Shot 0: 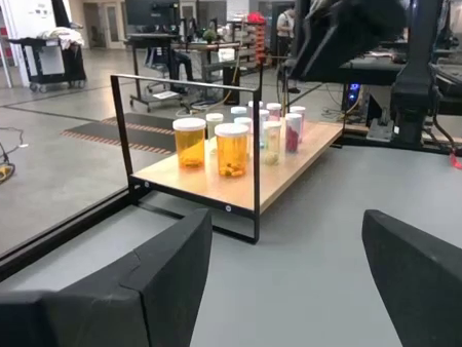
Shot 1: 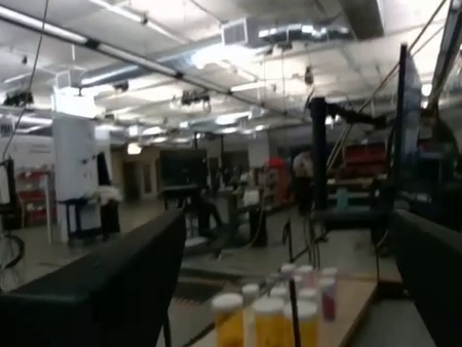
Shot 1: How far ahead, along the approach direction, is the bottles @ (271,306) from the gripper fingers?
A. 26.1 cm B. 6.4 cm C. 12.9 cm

A

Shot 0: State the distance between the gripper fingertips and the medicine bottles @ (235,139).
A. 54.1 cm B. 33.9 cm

B

